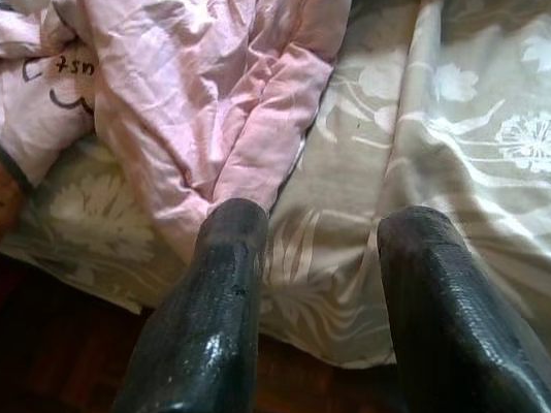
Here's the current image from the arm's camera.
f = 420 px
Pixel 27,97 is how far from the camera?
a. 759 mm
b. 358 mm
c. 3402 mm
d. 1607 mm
b
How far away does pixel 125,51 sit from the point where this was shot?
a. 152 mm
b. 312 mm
b
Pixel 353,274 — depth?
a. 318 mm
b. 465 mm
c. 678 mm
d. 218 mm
a
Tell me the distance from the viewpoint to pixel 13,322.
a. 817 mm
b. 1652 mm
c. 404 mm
a
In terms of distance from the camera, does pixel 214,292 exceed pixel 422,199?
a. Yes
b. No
b
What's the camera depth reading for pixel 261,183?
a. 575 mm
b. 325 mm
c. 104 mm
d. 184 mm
b
